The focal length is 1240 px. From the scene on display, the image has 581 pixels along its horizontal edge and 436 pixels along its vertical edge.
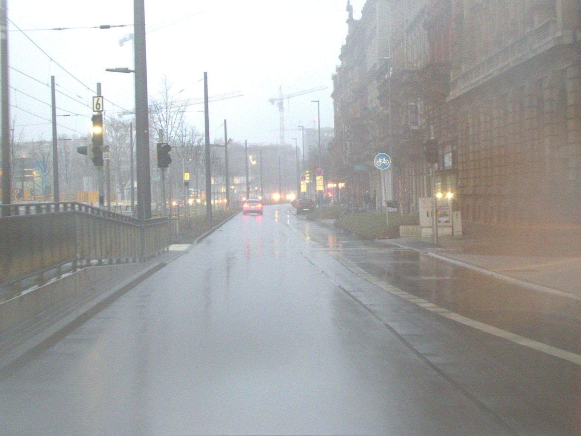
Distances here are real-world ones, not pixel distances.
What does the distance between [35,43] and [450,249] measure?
107ft

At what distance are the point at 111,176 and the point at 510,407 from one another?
24.5 meters

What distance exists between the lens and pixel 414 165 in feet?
151

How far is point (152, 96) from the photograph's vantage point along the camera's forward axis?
3274 cm

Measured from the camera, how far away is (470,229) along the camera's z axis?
1783 inches

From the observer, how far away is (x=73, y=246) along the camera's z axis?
673 inches

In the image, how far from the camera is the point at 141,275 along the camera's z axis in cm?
2120

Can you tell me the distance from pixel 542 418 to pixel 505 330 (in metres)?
5.42

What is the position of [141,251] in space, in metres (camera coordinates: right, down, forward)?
(-3.12, 0.70, 25.90)

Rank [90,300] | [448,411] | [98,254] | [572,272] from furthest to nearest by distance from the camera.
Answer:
[572,272]
[98,254]
[90,300]
[448,411]

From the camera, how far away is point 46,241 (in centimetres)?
1509

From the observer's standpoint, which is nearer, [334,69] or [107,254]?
[107,254]

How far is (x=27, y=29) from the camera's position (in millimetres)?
14340

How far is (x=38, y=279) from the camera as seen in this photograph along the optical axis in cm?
1540

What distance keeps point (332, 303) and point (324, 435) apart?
38333 millimetres

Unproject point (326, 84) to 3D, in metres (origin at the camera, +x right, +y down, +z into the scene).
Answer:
(1.34, -4.87, 45.87)

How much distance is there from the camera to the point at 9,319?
12195 millimetres

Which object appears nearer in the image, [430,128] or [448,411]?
[448,411]

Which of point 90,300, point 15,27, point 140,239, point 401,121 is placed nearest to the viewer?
point 15,27

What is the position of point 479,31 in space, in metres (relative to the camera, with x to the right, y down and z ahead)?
(9.24, -9.05, 60.90)

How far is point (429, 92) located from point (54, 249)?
31.6 m

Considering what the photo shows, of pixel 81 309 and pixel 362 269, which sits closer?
pixel 81 309

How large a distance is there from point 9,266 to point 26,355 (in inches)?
83.7
